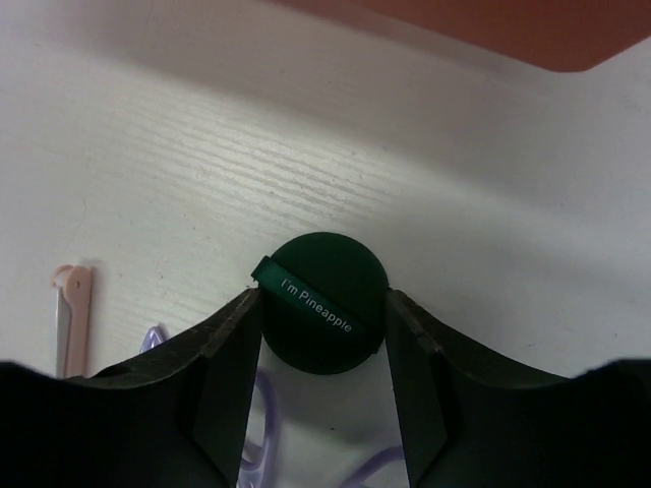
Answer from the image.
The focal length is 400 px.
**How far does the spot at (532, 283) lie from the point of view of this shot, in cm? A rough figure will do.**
Maybe 15 cm.

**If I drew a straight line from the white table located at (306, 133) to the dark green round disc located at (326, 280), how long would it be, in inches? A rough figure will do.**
Looks like 2 in.

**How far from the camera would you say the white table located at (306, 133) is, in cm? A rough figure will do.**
I'd estimate 15 cm.

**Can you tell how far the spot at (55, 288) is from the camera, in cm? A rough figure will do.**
16 cm.

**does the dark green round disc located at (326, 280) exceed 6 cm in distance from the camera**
yes

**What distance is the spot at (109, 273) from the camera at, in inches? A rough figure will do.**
Its depth is about 6 in.

